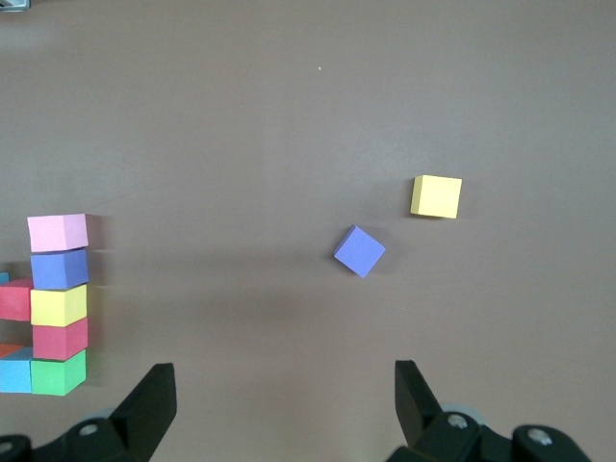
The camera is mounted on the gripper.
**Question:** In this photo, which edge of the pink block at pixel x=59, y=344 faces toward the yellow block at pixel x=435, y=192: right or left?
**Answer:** Right

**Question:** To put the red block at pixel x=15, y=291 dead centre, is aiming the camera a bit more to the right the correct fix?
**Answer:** No

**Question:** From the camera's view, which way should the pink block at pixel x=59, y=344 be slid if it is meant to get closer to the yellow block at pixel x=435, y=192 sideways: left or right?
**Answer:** Right

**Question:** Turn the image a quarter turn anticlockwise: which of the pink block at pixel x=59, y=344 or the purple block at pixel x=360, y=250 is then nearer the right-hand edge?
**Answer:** The pink block

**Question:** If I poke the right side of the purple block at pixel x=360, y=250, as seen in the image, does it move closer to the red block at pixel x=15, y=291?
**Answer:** Yes

